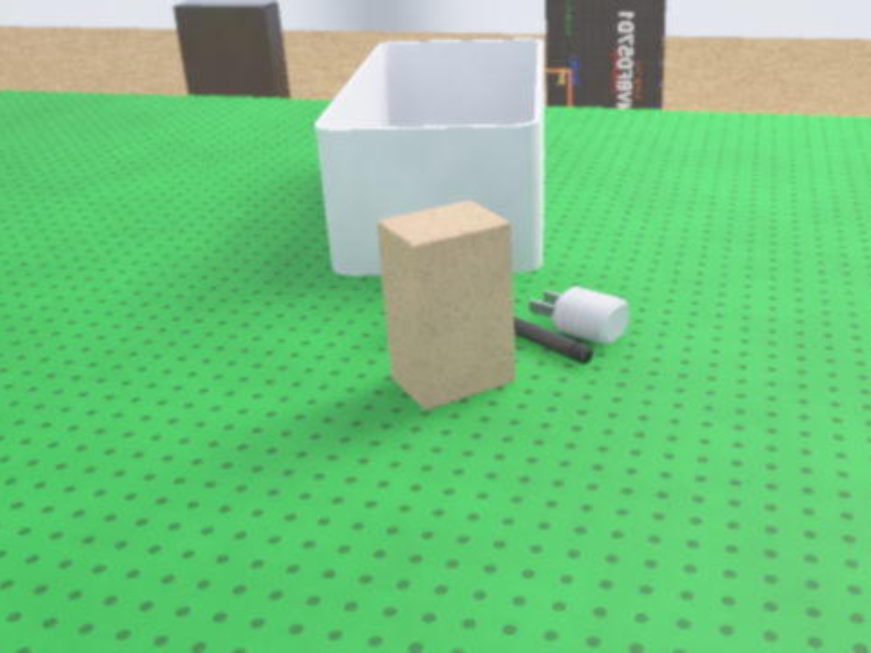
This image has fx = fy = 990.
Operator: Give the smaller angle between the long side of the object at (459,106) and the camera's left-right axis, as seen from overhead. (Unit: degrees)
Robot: 84
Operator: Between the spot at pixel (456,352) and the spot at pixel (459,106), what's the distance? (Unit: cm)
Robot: 38.8
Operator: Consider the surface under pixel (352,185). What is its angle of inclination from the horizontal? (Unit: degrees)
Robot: 90
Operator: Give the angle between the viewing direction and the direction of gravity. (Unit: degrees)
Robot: 64
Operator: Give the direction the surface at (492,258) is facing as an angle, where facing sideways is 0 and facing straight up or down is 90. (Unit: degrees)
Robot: 0
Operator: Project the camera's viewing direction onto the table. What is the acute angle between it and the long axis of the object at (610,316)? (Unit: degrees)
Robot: 48
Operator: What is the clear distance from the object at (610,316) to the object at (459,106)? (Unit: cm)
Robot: 5.5
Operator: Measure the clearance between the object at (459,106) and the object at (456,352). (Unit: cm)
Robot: 9.6
